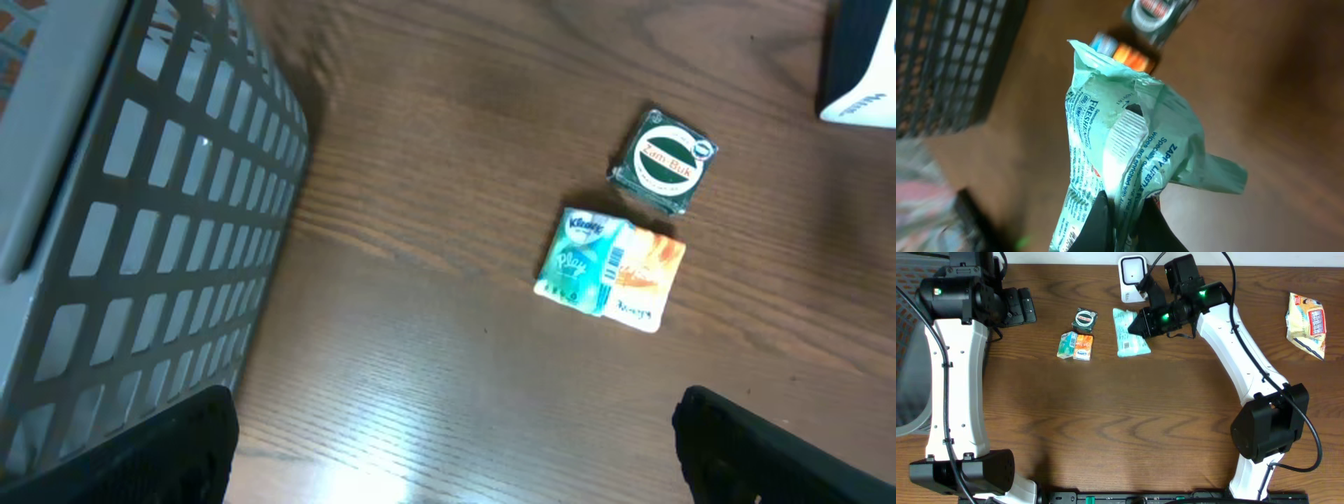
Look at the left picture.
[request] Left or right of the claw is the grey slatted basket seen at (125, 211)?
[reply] left
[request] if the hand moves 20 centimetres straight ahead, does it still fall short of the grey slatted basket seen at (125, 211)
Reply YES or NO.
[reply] NO
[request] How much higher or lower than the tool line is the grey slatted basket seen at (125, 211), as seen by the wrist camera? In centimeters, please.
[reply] up 1.3
